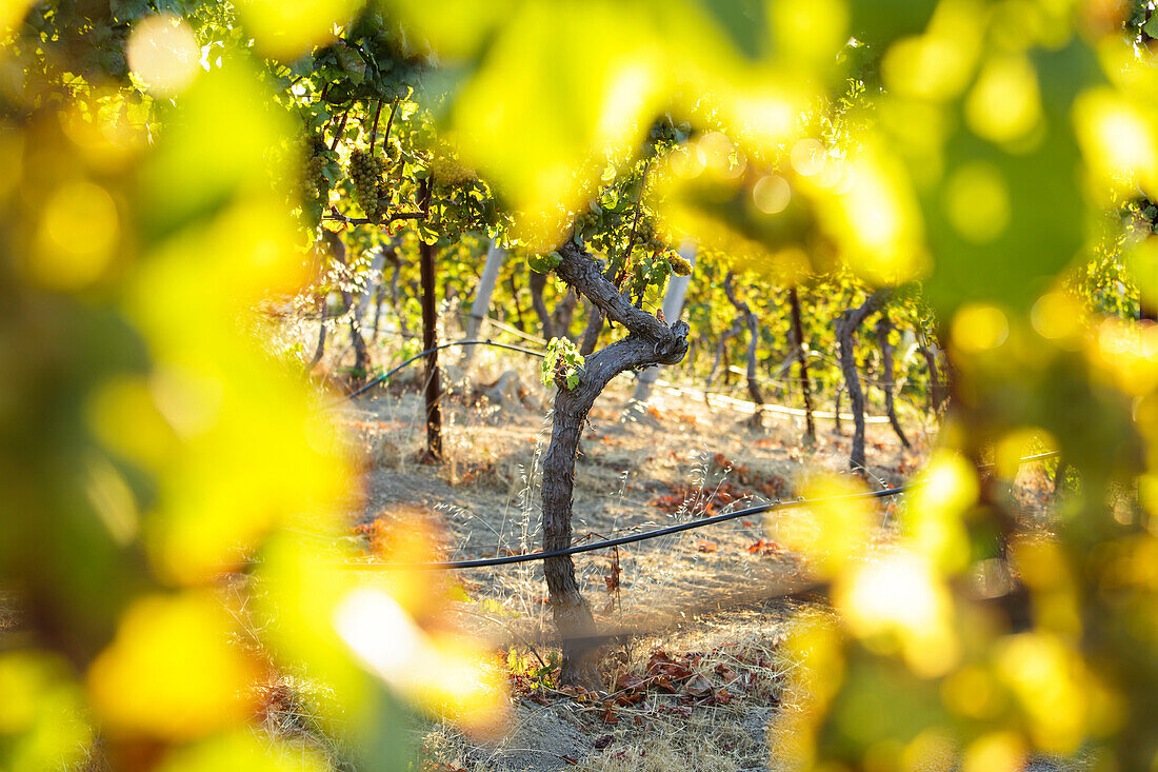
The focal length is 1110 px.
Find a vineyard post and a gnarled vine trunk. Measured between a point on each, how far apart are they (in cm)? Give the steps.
Vineyard post: pixel (430, 357), depth ~ 415.3 cm
Gnarled vine trunk: pixel (566, 442), depth ~ 249.5 cm
Difference in the image plane ~ 57.8 cm
Depth difference = 415.3 - 249.5 = 165.8 cm
Straight-line distance = sqrt(difference in the image plane**2 + depth difference**2) = sqrt(57.8**2 + 165.8**2) = 175.6 cm
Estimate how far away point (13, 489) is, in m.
0.71
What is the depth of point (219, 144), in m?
0.72
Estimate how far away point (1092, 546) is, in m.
0.76
